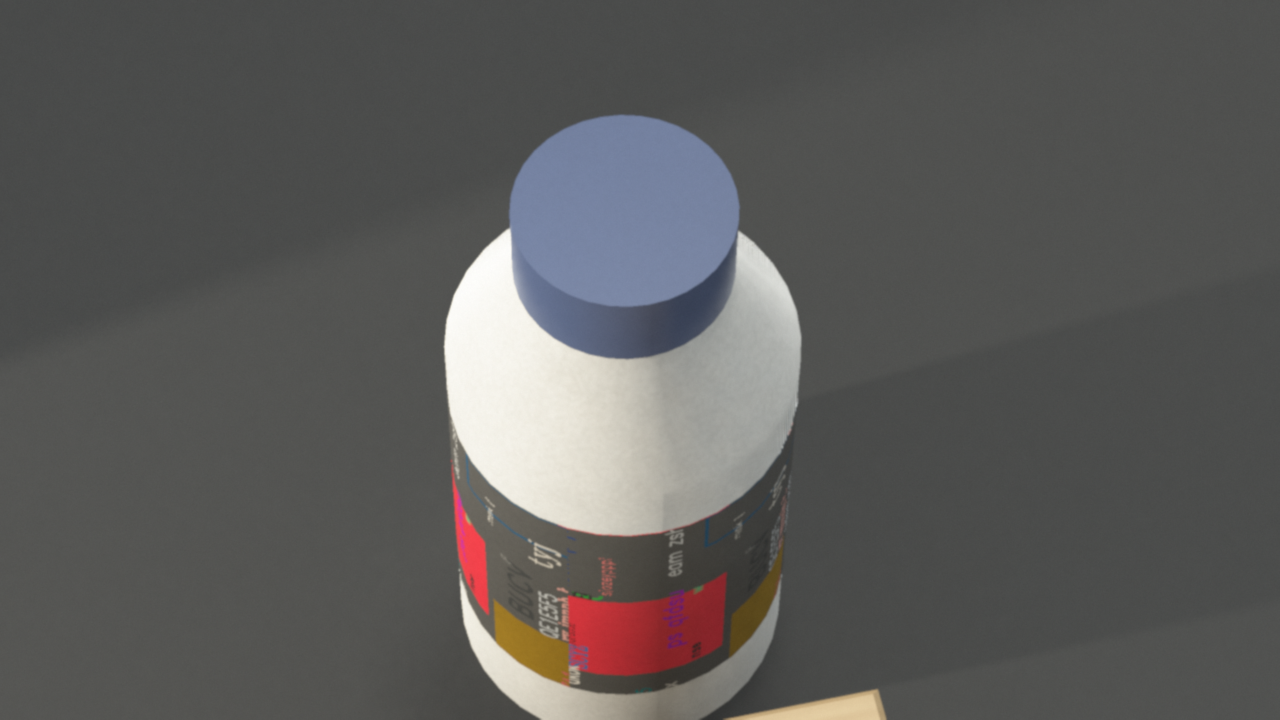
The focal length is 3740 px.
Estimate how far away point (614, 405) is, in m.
0.496
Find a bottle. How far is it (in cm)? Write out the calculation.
Position in the image: (622, 431)
Edge pixels: (449, 417), (795, 417)
Span in the image = 795 − 449 = 346 px
Actual span ≈ 4.8 cm
Depth = focal length × actual span ÷ span in the image = 3740 × 4.8 ÷ 346 = 51.9 cm
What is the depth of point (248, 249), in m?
0.613
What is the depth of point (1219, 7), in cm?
64.0
